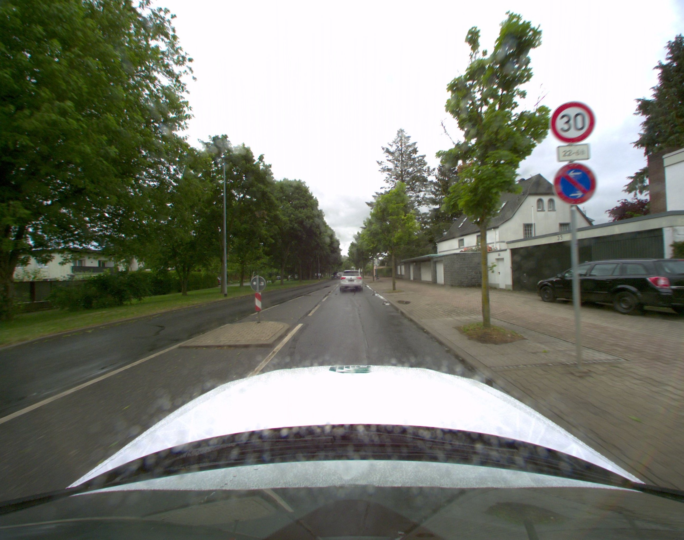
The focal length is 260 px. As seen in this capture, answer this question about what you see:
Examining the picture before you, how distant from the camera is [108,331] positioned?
267 inches

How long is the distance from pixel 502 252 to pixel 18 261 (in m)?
25.2

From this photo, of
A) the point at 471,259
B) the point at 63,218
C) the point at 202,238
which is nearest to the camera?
the point at 63,218

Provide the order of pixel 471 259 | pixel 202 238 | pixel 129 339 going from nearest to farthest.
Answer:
pixel 129 339
pixel 471 259
pixel 202 238

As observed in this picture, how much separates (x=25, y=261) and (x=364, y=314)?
54.1ft

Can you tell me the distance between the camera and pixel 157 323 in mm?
7880

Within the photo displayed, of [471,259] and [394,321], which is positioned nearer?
[394,321]

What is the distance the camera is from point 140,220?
11798 millimetres

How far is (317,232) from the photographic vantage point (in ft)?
94.4

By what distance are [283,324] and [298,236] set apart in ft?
72.5

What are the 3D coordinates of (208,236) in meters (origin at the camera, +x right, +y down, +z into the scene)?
(-10.75, -2.43, 19.84)

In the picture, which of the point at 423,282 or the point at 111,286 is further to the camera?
the point at 423,282

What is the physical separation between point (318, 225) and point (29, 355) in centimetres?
2770

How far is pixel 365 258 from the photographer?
57288mm

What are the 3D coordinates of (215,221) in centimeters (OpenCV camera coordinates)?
(-949, -332, 1846)

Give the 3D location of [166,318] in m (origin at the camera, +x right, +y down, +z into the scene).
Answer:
(-6.19, 1.68, 8.77)

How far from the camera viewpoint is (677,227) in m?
7.81

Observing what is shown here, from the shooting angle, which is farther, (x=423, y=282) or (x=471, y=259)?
(x=423, y=282)

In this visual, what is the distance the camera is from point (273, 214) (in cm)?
1994

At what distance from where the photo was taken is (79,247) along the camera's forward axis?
15.0 metres

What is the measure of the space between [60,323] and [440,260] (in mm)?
22382

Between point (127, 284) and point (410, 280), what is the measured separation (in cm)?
2470

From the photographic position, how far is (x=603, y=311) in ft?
23.3
